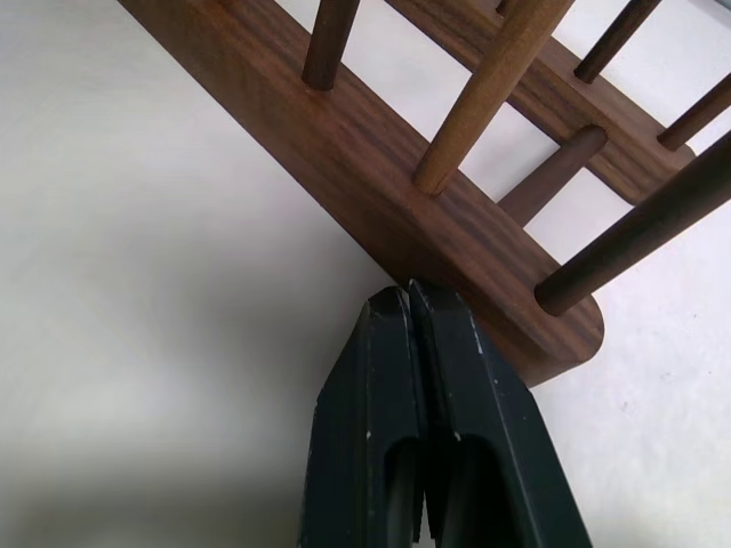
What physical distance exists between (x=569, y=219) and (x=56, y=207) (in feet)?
0.50

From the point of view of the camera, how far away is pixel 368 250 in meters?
0.11

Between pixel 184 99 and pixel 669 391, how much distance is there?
0.522 feet

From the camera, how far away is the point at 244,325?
3.88 inches

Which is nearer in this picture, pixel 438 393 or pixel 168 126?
pixel 438 393

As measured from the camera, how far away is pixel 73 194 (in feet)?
0.34

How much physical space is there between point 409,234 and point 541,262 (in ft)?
0.10

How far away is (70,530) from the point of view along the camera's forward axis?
0.07m

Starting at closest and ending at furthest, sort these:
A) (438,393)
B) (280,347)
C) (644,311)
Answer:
(438,393) < (280,347) < (644,311)

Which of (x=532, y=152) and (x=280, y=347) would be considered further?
(x=532, y=152)

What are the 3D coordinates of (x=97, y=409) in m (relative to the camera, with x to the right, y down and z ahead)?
(-0.048, 0.025, 0.083)

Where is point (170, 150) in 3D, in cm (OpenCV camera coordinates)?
(-5.0, -3.2, 11.8)

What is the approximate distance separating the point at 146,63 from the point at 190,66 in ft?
0.04

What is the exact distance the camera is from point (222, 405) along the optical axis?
0.09 meters

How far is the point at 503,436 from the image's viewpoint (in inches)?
2.26

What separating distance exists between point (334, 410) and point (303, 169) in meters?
0.07

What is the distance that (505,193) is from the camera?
0.15 m

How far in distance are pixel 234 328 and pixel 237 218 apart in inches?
1.17

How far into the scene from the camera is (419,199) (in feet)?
0.33

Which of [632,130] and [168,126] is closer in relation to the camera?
[168,126]

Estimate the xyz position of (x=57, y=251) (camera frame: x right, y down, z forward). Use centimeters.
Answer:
(-6.4, -0.5, 9.5)

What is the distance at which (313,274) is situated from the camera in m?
0.11

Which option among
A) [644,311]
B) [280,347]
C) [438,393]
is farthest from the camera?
[644,311]
